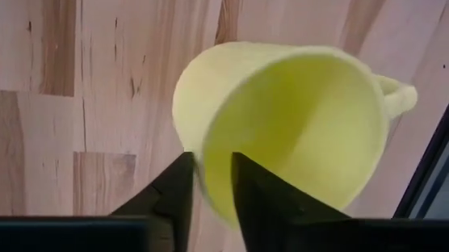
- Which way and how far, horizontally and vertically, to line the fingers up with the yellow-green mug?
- Right 0.050 m, up 0.009 m
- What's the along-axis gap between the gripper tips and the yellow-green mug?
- About 0.058 m
